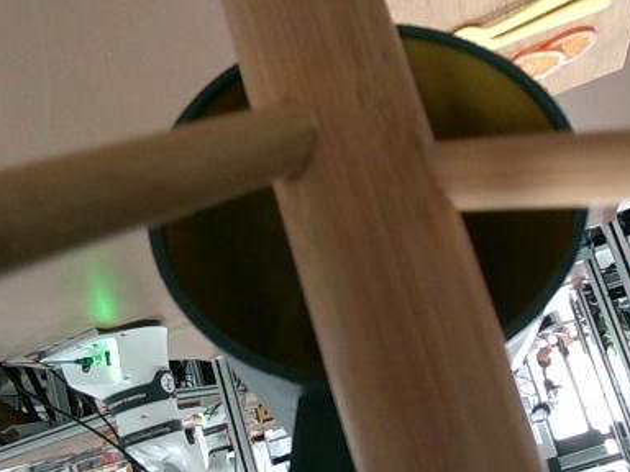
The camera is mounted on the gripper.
Which is at less depth: the peg at 79,202 or the surface at 253,379?
The peg at 79,202.

Give me the depth of the surface at 40,302.
About 93 cm.

distance camera the surface at 425,138
About 9 cm.

